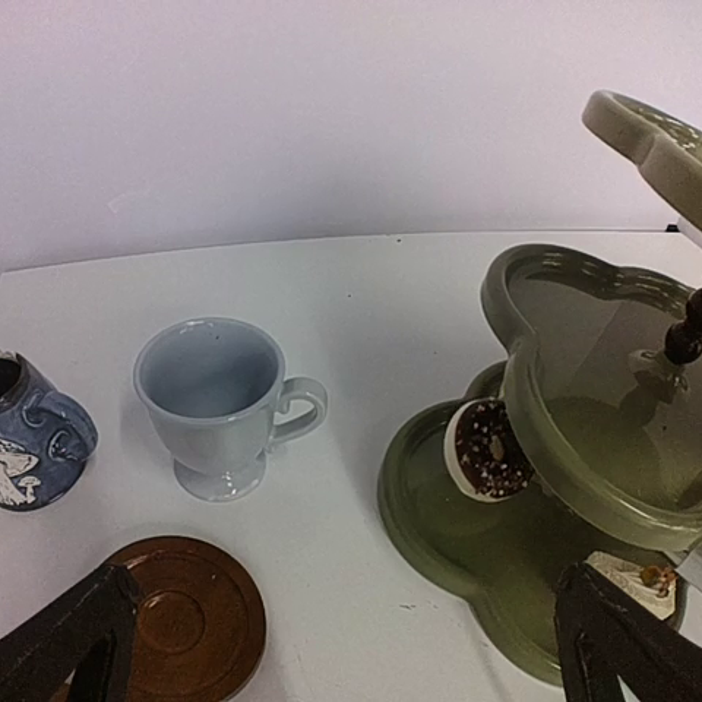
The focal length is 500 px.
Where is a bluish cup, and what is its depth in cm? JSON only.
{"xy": [209, 402], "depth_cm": 32.5}
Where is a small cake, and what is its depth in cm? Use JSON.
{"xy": [633, 575], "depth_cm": 25.1}
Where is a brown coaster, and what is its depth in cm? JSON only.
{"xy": [189, 616], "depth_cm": 24.2}
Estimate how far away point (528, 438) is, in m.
0.196
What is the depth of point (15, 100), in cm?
38.4
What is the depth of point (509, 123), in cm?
58.6
